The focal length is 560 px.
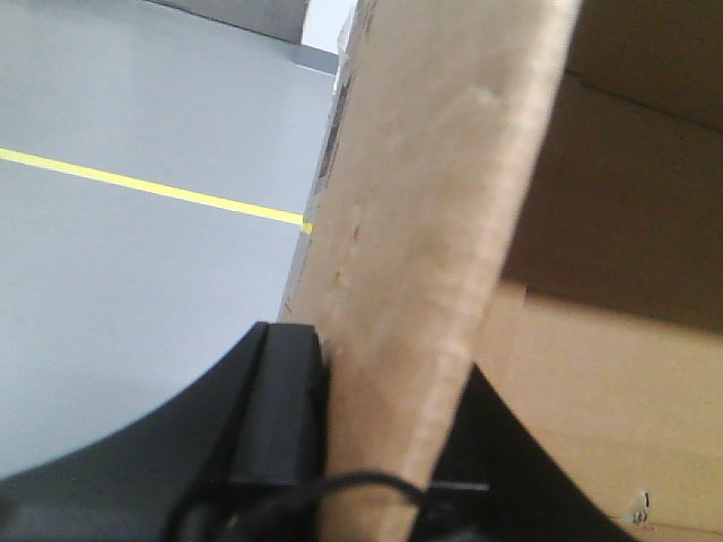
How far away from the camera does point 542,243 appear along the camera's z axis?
34.2 cm

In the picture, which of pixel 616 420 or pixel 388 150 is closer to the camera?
pixel 388 150

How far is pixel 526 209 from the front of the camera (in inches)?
14.06

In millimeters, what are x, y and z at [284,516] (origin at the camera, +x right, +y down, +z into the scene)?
(-8, 34, 71)

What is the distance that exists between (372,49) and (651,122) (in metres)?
0.264

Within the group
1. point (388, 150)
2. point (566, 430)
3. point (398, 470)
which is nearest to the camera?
point (398, 470)

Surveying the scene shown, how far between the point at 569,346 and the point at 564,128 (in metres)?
0.135

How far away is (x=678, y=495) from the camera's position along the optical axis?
353mm

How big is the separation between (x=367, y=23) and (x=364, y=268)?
5.13 inches

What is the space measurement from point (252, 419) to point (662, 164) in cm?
35.5

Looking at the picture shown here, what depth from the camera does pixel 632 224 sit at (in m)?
0.348

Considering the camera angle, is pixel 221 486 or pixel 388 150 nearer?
pixel 221 486

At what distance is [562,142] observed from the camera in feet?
1.147

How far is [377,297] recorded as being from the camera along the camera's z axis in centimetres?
8.8

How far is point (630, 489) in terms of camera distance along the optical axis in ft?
1.130

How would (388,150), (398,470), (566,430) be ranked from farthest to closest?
1. (566,430)
2. (388,150)
3. (398,470)

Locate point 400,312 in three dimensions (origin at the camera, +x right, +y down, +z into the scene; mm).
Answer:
(7, 9, 78)

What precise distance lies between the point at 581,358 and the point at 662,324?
0.193ft

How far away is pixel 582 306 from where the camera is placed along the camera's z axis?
0.328 meters

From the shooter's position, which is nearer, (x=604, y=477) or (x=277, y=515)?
(x=277, y=515)

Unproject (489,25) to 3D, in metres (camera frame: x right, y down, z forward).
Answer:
(0.020, -0.031, 0.079)

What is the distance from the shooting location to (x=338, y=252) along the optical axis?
5.40 inches
